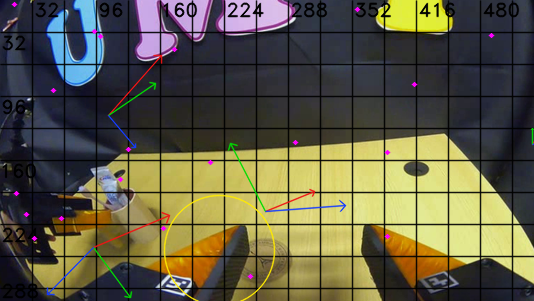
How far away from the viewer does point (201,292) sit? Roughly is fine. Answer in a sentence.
Relative to the camera, point (201,292) sits at a depth of 0.08 m.
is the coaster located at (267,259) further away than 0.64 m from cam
no
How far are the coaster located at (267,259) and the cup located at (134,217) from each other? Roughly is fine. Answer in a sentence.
The 3D distance between the coaster located at (267,259) and the cup located at (134,217) comes to 0.23 m.
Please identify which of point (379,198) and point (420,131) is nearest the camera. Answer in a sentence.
In this photo, of point (379,198) and point (420,131), the one closer to the camera is point (379,198).
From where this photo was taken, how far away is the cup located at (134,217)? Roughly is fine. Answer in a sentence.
The distance from the camera to the cup located at (134,217) comes out to 0.33 m.
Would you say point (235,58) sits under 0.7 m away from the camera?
yes
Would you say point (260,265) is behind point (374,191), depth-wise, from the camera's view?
no
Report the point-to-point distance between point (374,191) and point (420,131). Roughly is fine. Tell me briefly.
The distance from point (374,191) to point (420,131) is 0.25 m.
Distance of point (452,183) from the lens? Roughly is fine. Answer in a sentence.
In this image, the depth of point (452,183) is roughly 0.32 m.
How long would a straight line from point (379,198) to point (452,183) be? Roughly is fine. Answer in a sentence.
A string stretched from point (379,198) to point (452,183) would measure 0.15 m.
